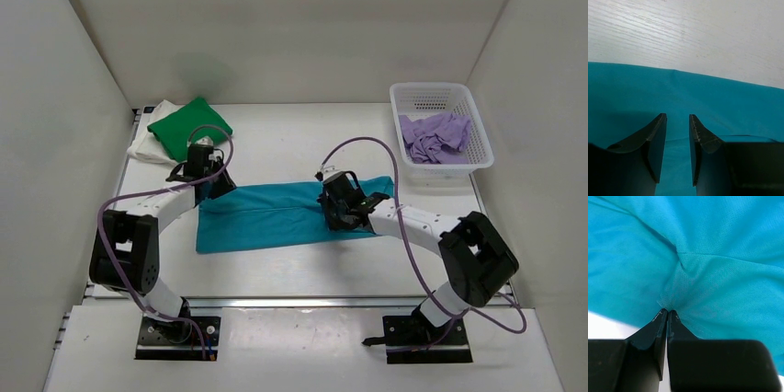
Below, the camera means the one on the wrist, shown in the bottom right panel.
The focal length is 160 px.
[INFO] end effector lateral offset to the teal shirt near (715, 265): 4.4 centimetres to the right
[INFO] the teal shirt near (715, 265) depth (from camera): 15.0 centimetres
